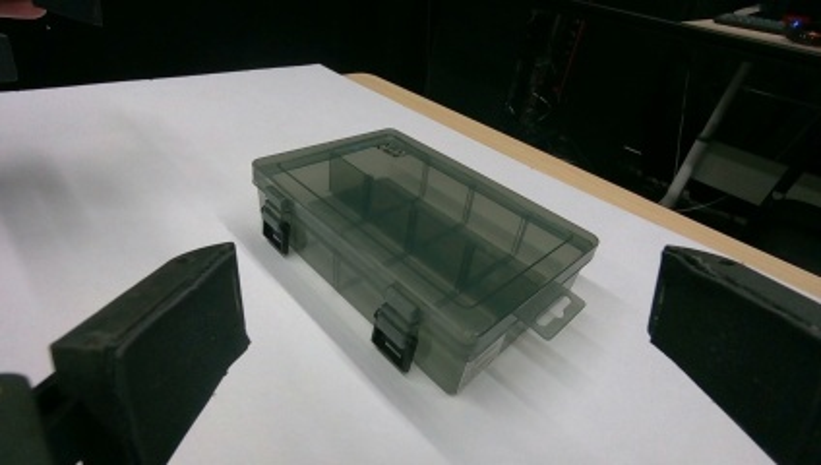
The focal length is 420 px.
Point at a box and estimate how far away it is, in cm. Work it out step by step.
Pixel: (452, 260)
Edges: (254, 174), (556, 332)
Size in the image = √((556 − 254)² + (332 − 174)²) = 341 px
Physical size ≈ 21.2 cm
Distance from the camera = focal length × physical size ÷ size in the image = 420 × 21.2 ÷ 341 = 26.1 cm
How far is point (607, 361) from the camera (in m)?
0.244
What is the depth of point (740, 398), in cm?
7.1
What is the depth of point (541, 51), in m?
1.652
